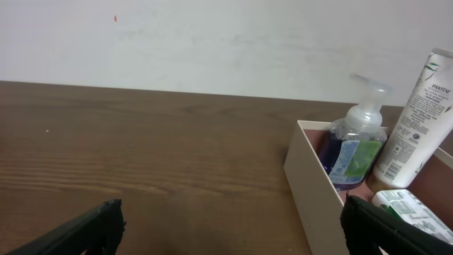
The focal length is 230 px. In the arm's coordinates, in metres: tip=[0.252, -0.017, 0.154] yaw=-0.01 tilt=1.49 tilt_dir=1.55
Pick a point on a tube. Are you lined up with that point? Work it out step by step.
Tube: at (423, 127)
Spot straight below the gripper: below the picture
Offset right in the picture ≈ 0.248 m
Offset up in the picture ≈ 0.179 m
Picture right, in the arm's axes = (cos(yaw), sin(yaw)) = (cos(-0.01), sin(-0.01)) = (1.000, -0.010)
Picture up, in the arm's axes = (-sin(yaw), cos(yaw)) = (0.010, 1.000)
Move = offset right × picture right + offset up × picture up = 0.248 × (1.000, -0.010) + 0.179 × (0.010, 1.000) = (0.250, 0.177) m
Target = tip + move = (0.252, -0.017) + (0.250, 0.177) = (0.502, 0.160) m
Distance to move = √(0.250² + 0.177²) = 0.306 m
Lined up (within 0.02 m)? 0.306 ≥ 0.02, so no
